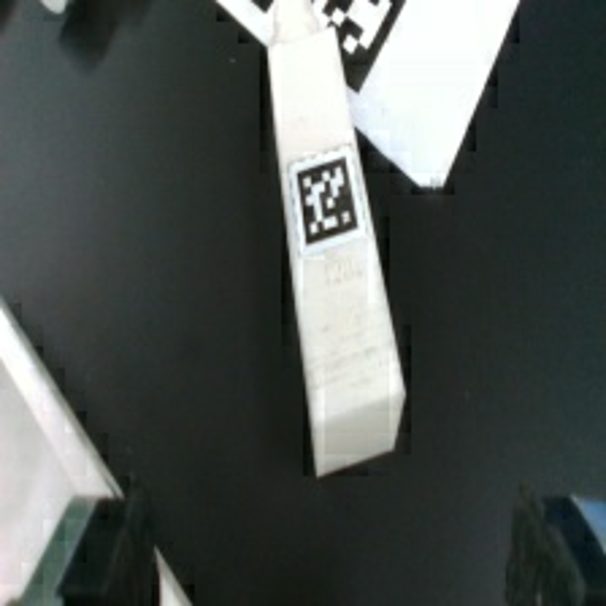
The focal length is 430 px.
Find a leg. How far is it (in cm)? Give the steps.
Location: (339, 258)
Edges: (291, 256), (374, 246)
Span in pixels = sqrt((374 - 291)^2 + (256 - 246)^2) = 84 px
True span ≈ 3.0 cm
Distance = focal length * true span / span in pixels = 430 * 3.0 / 84 = 15.4 cm
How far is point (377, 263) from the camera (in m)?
0.152
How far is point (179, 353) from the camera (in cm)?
17.8
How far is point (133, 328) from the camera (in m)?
0.182
